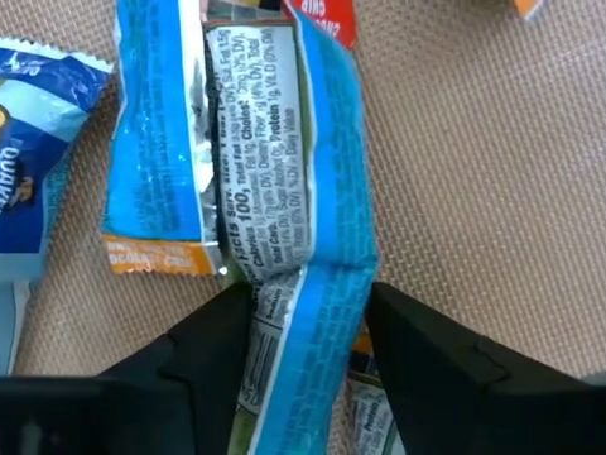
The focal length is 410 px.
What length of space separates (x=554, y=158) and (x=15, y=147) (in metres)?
0.138

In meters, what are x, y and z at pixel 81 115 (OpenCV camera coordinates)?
(-0.054, -0.027, 0.095)

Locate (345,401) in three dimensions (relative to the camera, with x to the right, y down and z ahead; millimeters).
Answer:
(12, 49, 116)

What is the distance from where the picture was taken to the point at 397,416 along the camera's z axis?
0.295 ft

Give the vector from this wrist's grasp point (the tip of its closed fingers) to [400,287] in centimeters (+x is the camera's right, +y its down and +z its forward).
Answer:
(2.5, -0.3, 0.9)

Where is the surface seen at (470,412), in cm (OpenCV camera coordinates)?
(2.5, 2.8, 6.3)

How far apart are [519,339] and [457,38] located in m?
0.086

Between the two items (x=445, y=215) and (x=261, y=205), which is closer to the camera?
(x=261, y=205)

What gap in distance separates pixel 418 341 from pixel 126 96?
0.264 ft

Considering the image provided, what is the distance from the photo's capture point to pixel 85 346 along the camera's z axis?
116mm

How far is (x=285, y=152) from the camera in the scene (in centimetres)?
8.8

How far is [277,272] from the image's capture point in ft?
0.311

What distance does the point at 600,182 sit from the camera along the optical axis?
118mm

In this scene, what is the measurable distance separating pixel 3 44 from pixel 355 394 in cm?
12.4

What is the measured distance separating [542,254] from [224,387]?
96 mm

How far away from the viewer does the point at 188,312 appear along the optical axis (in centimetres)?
11.6

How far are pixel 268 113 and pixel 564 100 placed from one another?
3.30 inches

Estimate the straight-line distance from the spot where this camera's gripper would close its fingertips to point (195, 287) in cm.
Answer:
3.4

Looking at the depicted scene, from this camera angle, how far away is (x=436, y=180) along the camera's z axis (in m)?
0.116

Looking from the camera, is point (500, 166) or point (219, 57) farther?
point (500, 166)

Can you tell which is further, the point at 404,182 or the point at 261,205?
the point at 404,182

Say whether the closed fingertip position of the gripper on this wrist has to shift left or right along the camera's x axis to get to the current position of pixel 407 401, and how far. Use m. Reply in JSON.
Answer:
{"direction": "right", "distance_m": 0.019}

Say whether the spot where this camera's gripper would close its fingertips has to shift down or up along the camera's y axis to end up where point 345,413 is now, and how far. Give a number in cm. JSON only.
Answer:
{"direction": "down", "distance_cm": 3.3}

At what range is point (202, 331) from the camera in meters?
0.074

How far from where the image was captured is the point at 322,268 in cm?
9.0
